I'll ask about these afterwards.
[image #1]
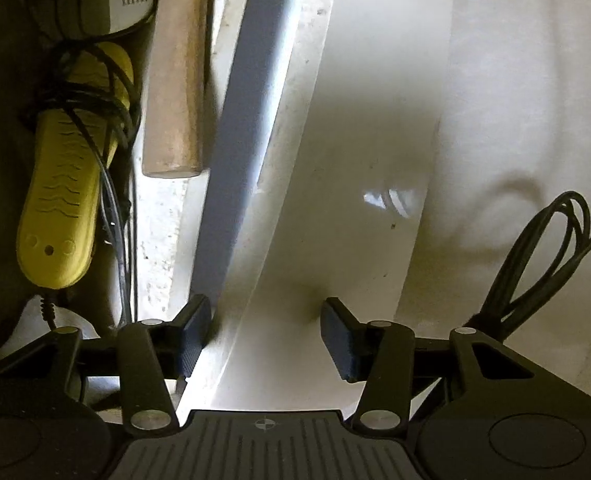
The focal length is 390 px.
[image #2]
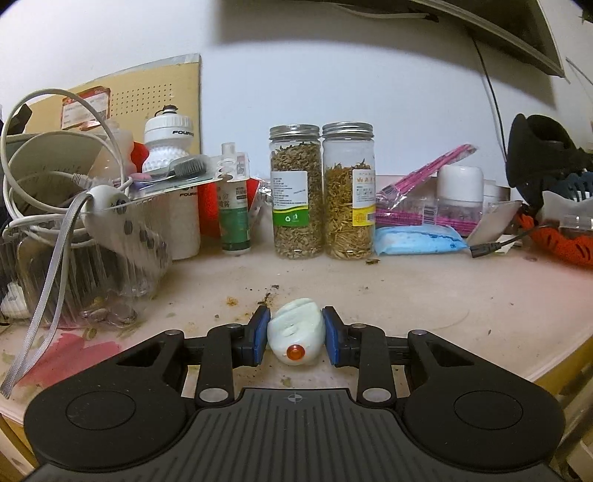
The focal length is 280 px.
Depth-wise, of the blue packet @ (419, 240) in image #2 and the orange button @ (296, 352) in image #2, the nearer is the orange button.
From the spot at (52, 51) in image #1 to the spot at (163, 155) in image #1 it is 0.13 m.
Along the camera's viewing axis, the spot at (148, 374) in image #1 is 0.07 m out.
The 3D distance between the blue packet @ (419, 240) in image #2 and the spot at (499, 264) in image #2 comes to 0.10 m.
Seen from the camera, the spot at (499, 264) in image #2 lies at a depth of 0.24 m.
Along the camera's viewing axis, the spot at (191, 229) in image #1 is 0.18 m out.
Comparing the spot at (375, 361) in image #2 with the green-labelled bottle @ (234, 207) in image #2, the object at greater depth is the green-labelled bottle @ (234, 207) in image #2.
